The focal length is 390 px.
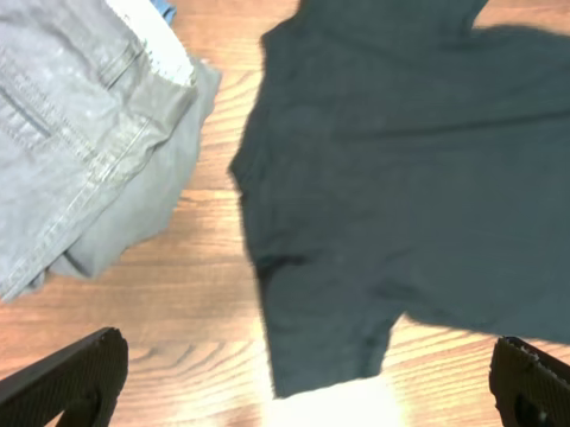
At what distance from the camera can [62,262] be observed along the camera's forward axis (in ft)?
1.069

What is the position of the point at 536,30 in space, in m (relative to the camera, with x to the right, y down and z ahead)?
(0.297, -0.217, 0.433)

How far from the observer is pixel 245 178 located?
16.05 inches

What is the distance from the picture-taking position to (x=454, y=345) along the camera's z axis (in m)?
0.435

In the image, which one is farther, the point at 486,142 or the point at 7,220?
the point at 486,142

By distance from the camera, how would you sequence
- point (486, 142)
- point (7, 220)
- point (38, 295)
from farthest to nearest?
1. point (486, 142)
2. point (38, 295)
3. point (7, 220)

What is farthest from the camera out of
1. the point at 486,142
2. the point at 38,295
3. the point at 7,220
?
the point at 486,142

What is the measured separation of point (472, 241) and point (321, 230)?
17.9cm

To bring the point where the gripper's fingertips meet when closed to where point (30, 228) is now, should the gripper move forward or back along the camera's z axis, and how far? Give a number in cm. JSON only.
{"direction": "forward", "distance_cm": 20.3}

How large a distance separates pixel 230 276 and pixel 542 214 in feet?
1.219

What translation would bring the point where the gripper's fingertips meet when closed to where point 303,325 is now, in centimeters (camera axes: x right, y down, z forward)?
(1.5, 8.8, 32.3)

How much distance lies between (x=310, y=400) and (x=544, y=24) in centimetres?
51.4

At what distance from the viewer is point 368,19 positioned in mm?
415

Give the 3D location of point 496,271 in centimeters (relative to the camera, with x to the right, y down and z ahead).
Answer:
(25.0, 6.8, 43.6)

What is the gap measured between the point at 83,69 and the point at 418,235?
353 mm

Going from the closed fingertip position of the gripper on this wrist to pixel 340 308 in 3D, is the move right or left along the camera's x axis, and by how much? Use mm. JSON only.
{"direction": "right", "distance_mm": 55}

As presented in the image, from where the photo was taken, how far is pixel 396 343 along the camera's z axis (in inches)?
16.86

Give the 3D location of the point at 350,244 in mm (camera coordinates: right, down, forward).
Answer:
(73, 34, 420)

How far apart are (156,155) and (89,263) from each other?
107 mm

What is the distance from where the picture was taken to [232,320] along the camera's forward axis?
0.411 metres

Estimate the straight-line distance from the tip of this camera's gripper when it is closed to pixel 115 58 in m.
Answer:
0.281

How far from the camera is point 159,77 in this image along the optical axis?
301 millimetres

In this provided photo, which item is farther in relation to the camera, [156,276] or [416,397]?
[416,397]

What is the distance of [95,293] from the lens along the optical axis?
398mm

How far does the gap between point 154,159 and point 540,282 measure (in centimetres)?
45.2

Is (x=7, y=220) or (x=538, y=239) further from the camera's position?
(x=538, y=239)

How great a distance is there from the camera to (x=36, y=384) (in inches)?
2.69
